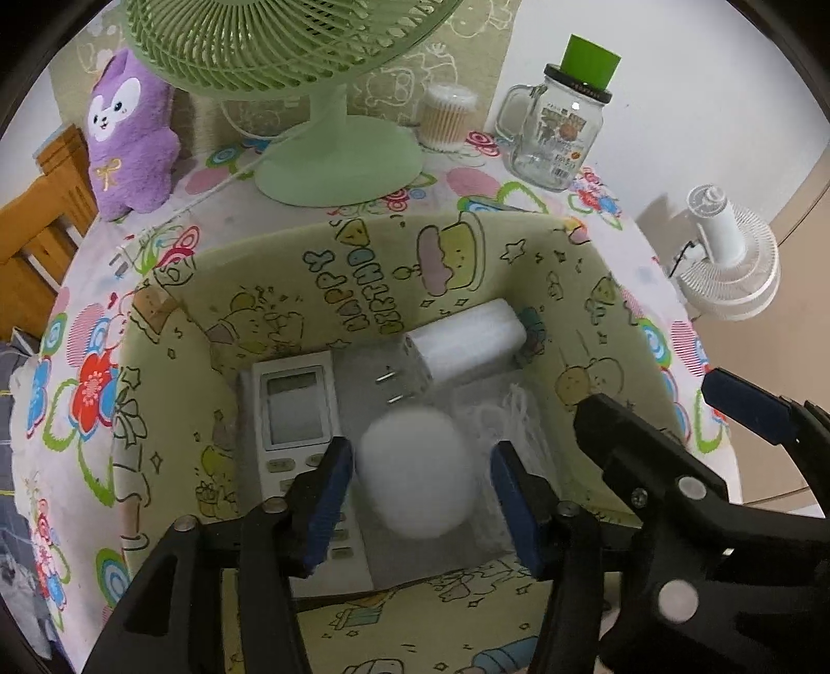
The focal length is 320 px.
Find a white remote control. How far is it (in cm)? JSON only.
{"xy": [292, 410], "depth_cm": 14.6}
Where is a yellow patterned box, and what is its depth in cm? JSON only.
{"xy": [170, 415], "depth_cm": 9.1}
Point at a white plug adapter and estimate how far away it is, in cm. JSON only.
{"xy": [462, 345], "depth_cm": 14.1}
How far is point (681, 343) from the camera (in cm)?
24.1
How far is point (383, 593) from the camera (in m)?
0.119
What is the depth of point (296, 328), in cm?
14.1
